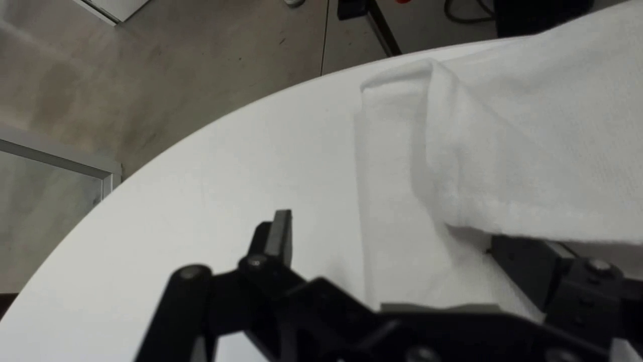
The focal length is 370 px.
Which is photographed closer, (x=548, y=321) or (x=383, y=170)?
(x=548, y=321)

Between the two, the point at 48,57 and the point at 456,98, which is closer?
the point at 456,98

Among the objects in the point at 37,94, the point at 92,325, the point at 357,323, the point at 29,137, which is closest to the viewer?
the point at 357,323

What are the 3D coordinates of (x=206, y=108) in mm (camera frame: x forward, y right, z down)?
(1459, -459, -289)

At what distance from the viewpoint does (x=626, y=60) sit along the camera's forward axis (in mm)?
148

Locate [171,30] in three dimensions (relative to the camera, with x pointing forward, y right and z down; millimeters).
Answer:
(1738, -715, -713)

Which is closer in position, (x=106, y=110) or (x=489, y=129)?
(x=489, y=129)

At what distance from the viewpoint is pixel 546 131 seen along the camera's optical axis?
0.512 feet

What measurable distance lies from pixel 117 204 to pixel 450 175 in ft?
0.924

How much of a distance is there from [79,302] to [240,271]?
27.0 cm

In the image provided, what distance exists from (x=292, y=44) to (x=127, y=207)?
1.140m

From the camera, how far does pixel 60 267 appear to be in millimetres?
334

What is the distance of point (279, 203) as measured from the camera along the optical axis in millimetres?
231

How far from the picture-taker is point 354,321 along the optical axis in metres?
0.084

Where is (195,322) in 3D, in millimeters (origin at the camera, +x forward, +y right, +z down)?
(89, -31, 34)

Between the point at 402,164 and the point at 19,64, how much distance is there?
333.0 centimetres

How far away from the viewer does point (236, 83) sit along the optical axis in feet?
4.635

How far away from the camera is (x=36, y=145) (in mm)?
1301

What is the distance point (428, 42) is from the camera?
108.0 centimetres

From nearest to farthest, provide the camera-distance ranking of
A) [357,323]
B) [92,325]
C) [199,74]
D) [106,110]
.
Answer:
[357,323], [92,325], [199,74], [106,110]

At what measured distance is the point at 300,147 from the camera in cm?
23.7

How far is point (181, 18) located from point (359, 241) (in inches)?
72.65

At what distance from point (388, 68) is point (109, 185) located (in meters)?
1.597
